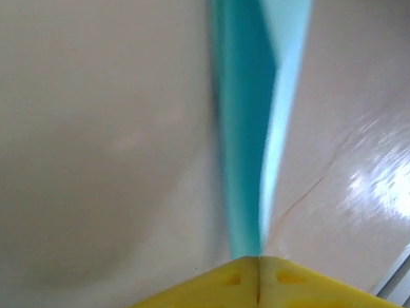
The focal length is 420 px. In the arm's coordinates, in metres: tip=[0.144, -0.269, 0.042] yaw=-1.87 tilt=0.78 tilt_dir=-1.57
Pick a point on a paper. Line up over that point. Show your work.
Paper: at (247, 82)
Going straight down, the gripper lands at: (184, 232)
Offset right in the picture ≈ 0.020 m
Offset up in the picture ≈ 0.040 m
Picture right, in the arm's axes = (cos(yaw), sin(yaw)) = (cos(-1.87), sin(-1.87)) = (-0.295, -0.956)
Picture up, in the arm's axes = (-sin(yaw), cos(yaw)) = (0.956, -0.295)
Move = offset right * picture right + offset up * picture up = 0.020 * (-0.295, -0.956) + 0.040 * (0.956, -0.295) = (0.032, -0.031) m
Goal = tip + move = (0.144, -0.269) + (0.032, -0.031) = (0.176, -0.300) m
Distance to move = sqrt(0.032^2 + (-0.031)^2) = 0.045 m
Lined up already (within 0.02 m)? 0.045 >= 0.02, so no
